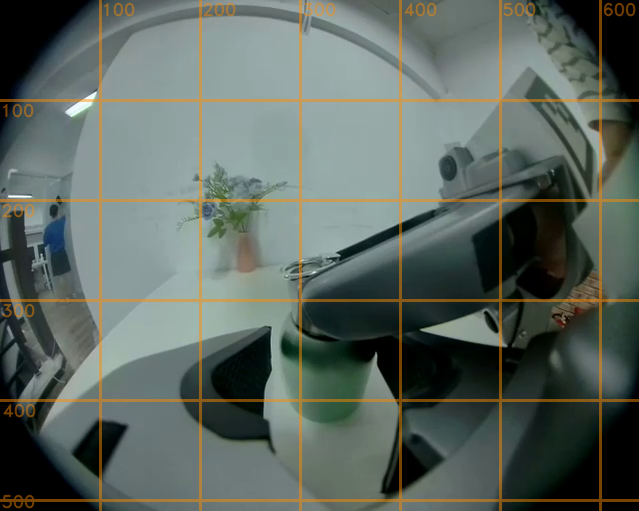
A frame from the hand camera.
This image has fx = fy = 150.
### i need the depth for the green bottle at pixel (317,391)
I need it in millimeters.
94

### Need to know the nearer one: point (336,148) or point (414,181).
point (336,148)

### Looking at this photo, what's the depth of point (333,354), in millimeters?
87

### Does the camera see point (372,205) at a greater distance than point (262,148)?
Yes.

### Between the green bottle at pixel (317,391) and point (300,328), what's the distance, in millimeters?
59

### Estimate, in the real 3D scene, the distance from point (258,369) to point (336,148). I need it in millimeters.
703

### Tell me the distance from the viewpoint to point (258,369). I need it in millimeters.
81

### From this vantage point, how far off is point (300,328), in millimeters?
93

